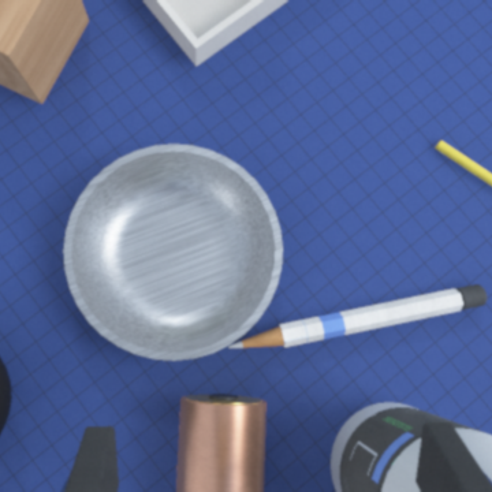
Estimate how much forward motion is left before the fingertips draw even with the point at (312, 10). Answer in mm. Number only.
171
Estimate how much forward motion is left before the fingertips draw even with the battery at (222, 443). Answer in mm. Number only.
55
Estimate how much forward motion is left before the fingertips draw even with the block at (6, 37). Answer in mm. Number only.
112
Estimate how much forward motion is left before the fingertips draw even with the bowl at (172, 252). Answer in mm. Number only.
114
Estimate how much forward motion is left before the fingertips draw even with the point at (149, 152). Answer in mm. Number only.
118
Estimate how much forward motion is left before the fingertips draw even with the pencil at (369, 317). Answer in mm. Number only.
98
